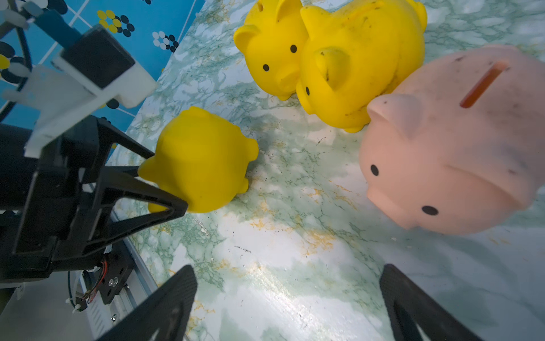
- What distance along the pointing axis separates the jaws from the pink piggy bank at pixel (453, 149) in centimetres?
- ~2.7 centimeters
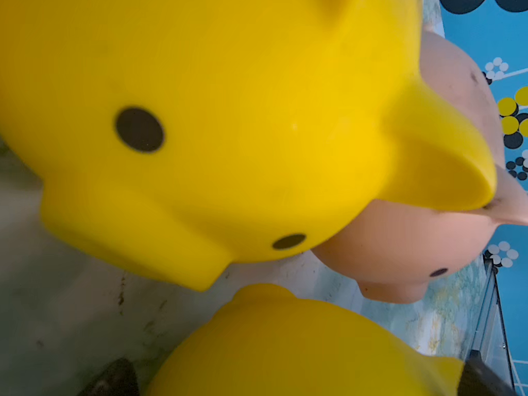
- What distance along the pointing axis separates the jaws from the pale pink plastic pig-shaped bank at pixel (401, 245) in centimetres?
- ~4.3 centimeters
